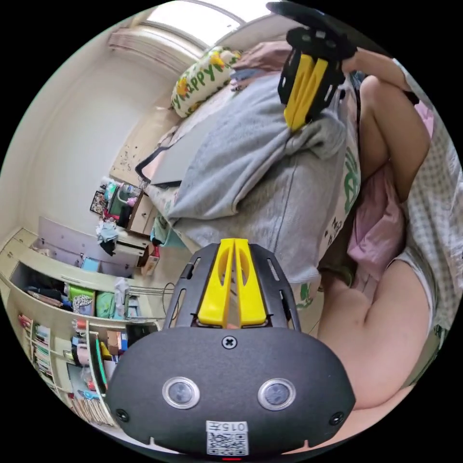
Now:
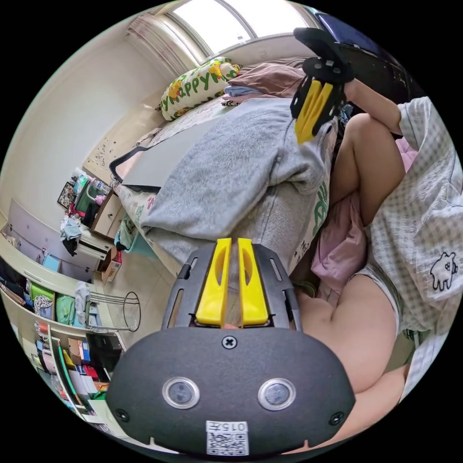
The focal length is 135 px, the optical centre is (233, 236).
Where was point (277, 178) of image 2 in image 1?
[293, 145]
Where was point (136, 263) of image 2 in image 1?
[173, 255]
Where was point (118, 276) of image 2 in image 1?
[157, 269]
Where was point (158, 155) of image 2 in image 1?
[179, 151]
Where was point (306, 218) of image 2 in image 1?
[333, 191]
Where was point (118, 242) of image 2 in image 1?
[154, 238]
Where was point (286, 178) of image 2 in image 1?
[302, 143]
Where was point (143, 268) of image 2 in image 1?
[180, 260]
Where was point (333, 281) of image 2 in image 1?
[370, 265]
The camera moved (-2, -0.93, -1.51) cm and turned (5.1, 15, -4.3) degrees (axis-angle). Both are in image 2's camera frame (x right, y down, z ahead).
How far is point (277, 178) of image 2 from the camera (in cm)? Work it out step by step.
Match in image 1: (293, 145)
Lens distortion: too large to triangulate
Depth by eye ≈ 17.8 cm
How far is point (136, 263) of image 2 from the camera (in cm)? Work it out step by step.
Match in image 1: (173, 255)
Lens distortion: too large to triangulate
Depth by eye ≈ 120.0 cm
